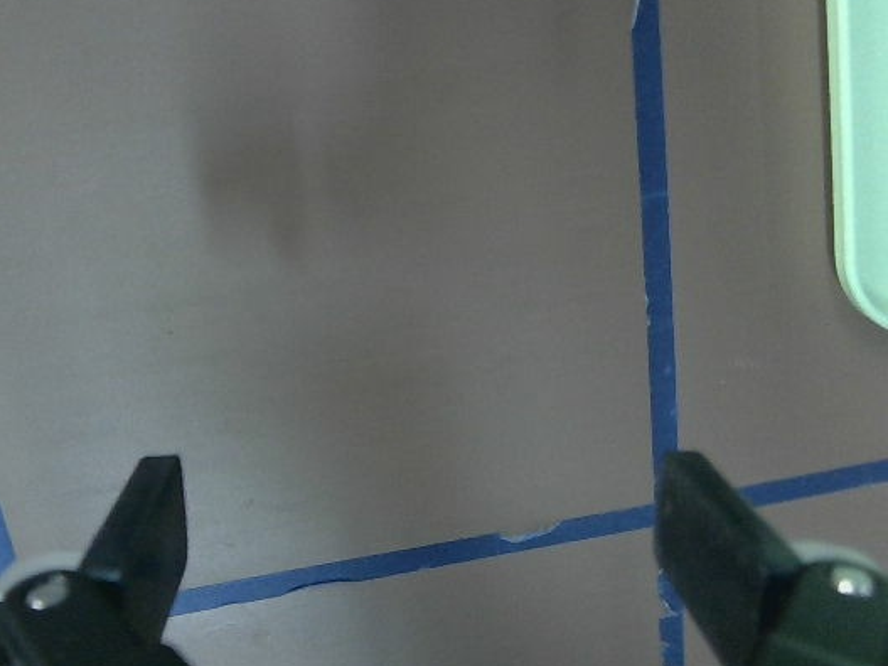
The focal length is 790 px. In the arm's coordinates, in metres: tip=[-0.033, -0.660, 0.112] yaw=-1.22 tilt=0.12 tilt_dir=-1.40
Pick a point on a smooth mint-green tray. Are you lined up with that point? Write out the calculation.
Smooth mint-green tray: at (860, 226)
Where the gripper would land: (366, 324)
Error right in the picture ≈ 0.172 m
Error up in the picture ≈ 0.028 m
Picture right, in the arm's axes = (cos(yaw), sin(yaw)) = (cos(-1.22), sin(-1.22)) = (0.344, -0.939)
Picture up, in the arm's axes = (-sin(yaw), cos(yaw)) = (0.939, 0.344)
Move = error right × picture right + error up × picture up = 0.172 × (0.344, -0.939) + 0.028 × (0.939, 0.344) = (0.085, -0.152) m
New position = tip + move = (-0.033, -0.660) + (0.085, -0.152) = (0.052, -0.812) m
Length of the move = √(0.085² + (-0.152)²) = 0.174 m
Lined up (within 0.02 m)? 0.174 ≥ 0.02, so no
